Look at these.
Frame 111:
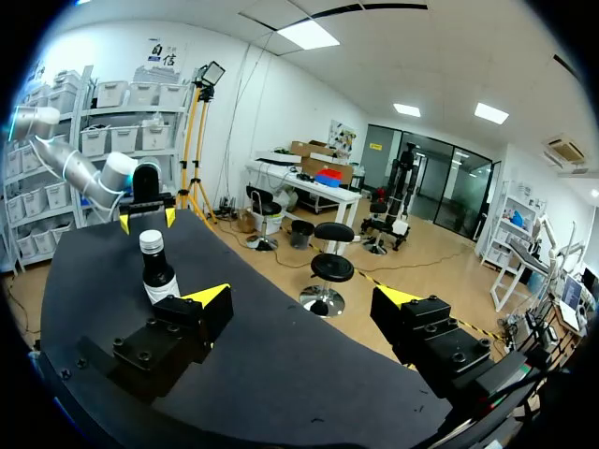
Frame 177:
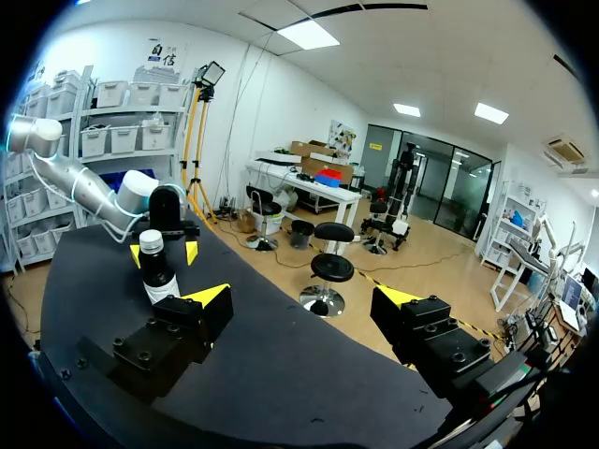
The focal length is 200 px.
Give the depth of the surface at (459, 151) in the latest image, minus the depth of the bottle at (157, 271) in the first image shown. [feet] 8.5 ft
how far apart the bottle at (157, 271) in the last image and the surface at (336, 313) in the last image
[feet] 4.2 ft
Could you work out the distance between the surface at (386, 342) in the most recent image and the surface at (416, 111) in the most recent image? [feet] 11.4 ft
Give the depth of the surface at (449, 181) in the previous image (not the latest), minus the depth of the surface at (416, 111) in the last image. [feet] 1.7 ft
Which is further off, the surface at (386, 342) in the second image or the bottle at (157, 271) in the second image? the surface at (386, 342) in the second image
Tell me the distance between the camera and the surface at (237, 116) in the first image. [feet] 6.5 ft
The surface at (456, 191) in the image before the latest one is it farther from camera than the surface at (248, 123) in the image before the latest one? yes
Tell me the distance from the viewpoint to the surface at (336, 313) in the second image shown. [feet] 4.2 ft
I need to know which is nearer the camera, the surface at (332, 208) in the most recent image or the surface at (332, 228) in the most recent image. the surface at (332, 228) in the most recent image
